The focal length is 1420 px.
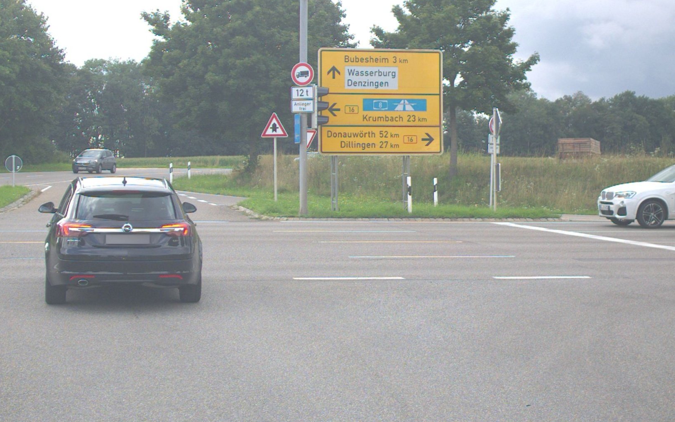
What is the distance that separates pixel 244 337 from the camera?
13858 mm

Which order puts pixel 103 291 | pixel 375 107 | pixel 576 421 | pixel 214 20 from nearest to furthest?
pixel 576 421 → pixel 103 291 → pixel 375 107 → pixel 214 20

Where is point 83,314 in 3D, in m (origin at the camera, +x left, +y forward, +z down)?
(2.82, 15.75, 1.14)

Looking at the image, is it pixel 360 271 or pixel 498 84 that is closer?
pixel 360 271

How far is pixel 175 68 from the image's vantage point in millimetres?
67987

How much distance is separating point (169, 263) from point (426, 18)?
134ft

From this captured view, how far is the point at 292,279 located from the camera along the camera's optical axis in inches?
790

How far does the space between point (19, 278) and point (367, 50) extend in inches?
776

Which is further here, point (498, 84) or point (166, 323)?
point (498, 84)

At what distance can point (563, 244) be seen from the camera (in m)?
28.3

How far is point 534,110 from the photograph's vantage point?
55.3 metres

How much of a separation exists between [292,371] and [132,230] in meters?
4.67

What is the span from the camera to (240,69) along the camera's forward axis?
66611 mm

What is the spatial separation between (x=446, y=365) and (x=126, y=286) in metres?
5.24

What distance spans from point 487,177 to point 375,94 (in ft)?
58.8

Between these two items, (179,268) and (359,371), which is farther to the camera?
(179,268)

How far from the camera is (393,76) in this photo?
38034 mm

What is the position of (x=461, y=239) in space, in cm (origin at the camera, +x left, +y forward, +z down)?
(-255, 2921, 58)

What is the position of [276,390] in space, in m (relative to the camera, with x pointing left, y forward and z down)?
(0.46, 10.66, 1.33)

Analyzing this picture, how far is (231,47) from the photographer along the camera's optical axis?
220 feet

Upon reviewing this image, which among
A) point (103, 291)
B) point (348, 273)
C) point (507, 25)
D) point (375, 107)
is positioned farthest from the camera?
point (507, 25)

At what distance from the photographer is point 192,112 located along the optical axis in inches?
2685

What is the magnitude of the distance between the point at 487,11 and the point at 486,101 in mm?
3535
